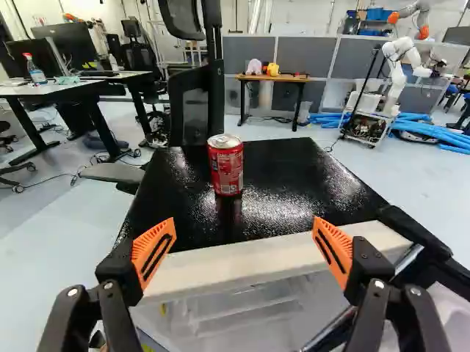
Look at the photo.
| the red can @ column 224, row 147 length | 108 millimetres |
